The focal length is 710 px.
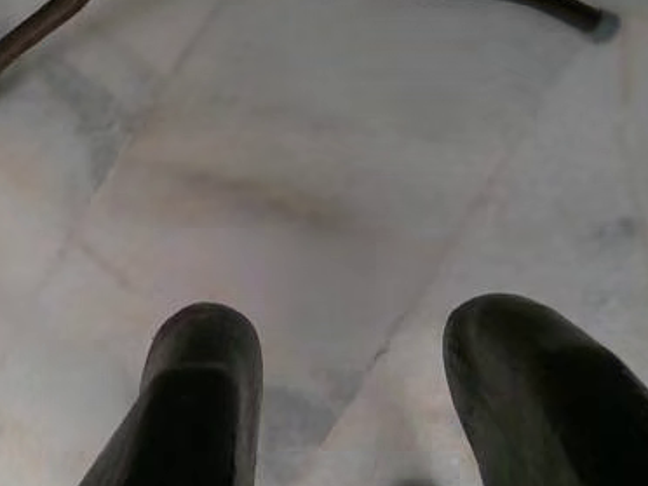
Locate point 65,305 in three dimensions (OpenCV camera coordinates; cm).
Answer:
(-25.1, 6.1, 66.4)

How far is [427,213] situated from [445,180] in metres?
0.034

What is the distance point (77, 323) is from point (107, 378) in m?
0.062

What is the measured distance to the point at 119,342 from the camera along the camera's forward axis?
25.66 inches

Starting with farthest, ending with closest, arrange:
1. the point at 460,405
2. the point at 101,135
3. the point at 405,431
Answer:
1. the point at 101,135
2. the point at 405,431
3. the point at 460,405

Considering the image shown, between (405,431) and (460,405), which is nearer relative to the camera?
(460,405)

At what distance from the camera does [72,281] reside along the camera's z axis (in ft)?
2.191

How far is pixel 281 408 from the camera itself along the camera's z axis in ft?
2.064

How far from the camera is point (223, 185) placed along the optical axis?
67.1 cm

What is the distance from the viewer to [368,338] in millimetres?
634

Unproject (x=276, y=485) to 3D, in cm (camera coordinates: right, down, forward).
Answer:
(-4.3, 21.8, 61.7)

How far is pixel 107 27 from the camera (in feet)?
2.351

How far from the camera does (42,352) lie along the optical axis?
2.156 ft

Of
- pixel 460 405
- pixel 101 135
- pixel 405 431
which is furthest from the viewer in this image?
pixel 101 135

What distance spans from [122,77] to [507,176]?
38.2cm

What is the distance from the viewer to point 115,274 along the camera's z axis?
665 mm

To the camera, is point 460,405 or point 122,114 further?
point 122,114

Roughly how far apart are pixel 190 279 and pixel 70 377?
15.0cm

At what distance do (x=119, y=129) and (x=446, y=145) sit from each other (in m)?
0.315

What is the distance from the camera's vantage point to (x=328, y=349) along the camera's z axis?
0.635m

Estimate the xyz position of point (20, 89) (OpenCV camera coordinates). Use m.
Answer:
(-0.313, -0.157, 0.716)

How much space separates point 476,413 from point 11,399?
658 millimetres
